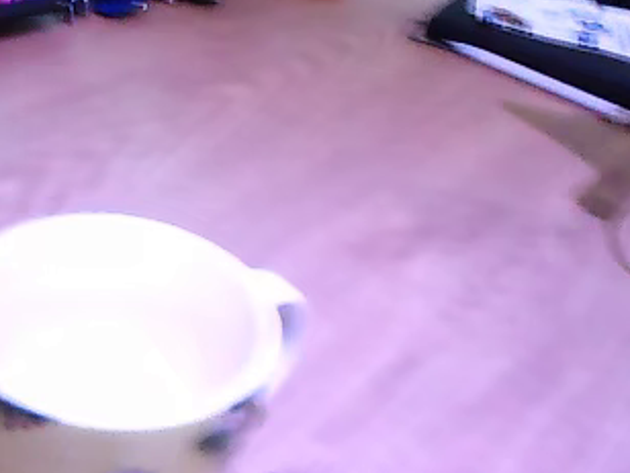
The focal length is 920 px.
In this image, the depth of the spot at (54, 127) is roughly 0.454 metres.
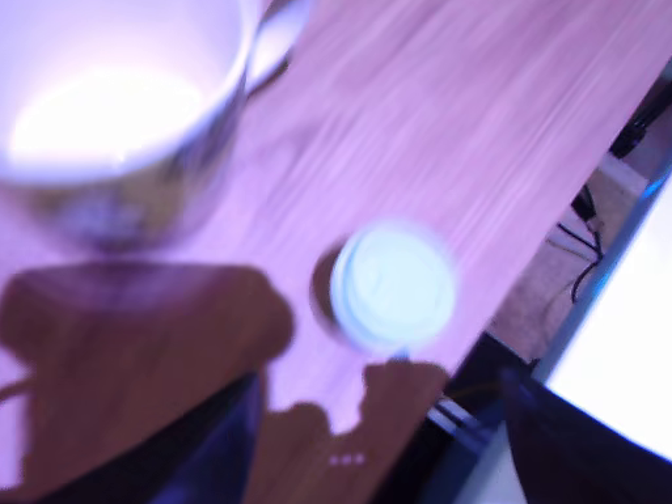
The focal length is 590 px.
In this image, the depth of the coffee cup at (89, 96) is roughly 0.191 metres.
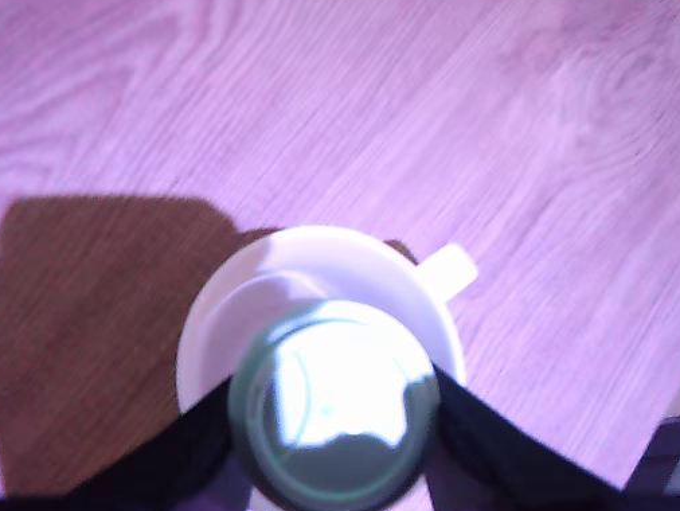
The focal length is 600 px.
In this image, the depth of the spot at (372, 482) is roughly 0.094 metres.
